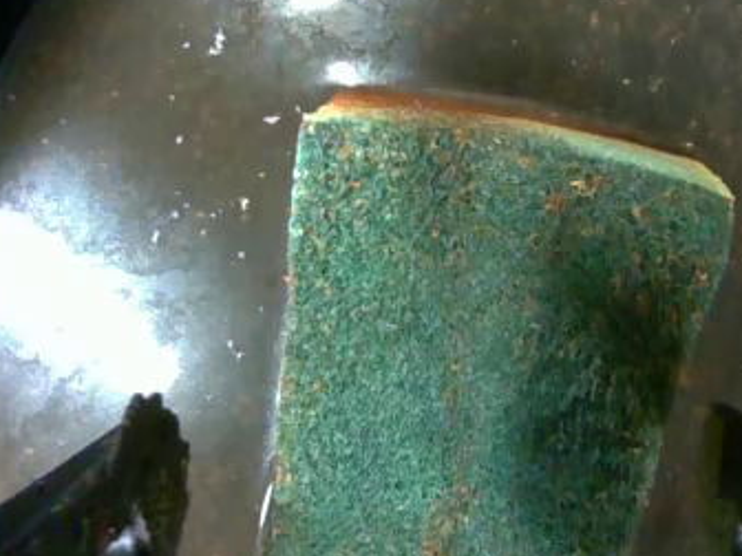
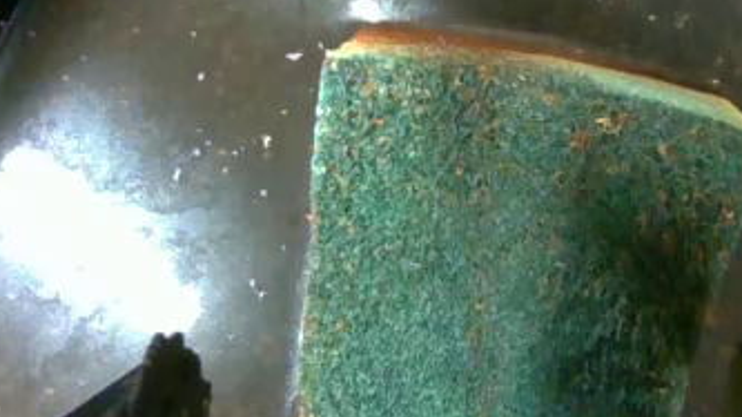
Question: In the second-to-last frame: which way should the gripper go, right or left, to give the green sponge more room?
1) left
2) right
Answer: 1

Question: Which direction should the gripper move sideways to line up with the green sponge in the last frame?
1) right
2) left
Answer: 1

